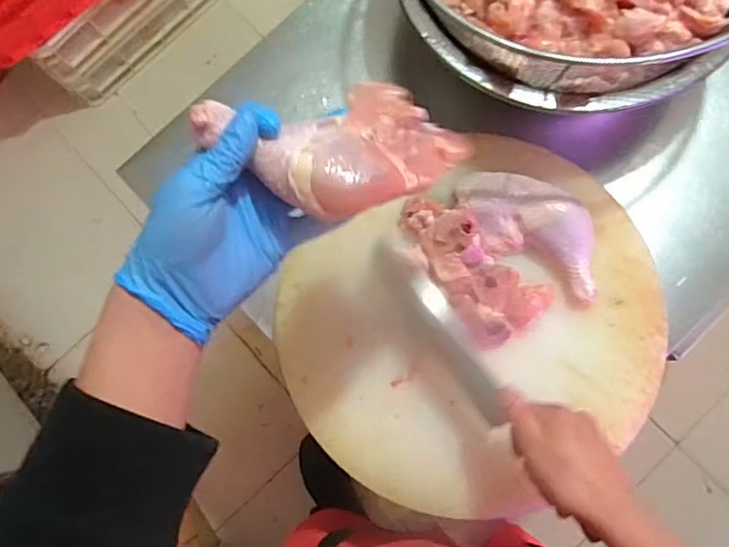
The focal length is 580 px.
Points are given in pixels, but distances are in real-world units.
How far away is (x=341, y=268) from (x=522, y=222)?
20.0 cm

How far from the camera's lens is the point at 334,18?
0.725 m

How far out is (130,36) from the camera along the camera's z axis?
1.481 metres

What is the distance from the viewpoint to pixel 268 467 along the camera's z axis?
141.6cm

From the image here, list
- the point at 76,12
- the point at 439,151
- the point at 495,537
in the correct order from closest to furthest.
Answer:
the point at 439,151 < the point at 495,537 < the point at 76,12

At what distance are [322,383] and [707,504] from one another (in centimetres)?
116.3

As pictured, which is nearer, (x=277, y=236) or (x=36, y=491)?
(x=36, y=491)

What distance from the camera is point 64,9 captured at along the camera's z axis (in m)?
1.318

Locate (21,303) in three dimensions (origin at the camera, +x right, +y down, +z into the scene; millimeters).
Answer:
(-937, 81, 1581)

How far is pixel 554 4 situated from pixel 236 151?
404 millimetres

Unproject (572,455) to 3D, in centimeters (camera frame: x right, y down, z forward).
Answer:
(16.4, 14.4, 46.0)

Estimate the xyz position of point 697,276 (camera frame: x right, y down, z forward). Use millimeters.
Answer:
(377, 3, 657)

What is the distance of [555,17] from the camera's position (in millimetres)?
571

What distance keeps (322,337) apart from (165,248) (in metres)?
0.309

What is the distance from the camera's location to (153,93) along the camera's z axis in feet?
5.440

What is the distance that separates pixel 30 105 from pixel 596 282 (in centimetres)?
165.1

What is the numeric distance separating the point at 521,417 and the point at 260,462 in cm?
105.4

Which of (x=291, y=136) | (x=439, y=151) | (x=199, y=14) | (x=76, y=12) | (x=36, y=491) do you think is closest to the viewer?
(x=36, y=491)

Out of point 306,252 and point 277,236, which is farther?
point 306,252

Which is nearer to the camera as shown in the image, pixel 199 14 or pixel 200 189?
pixel 200 189

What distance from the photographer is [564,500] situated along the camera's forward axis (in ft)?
1.496

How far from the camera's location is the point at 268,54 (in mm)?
725

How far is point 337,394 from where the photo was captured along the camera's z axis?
0.621 meters
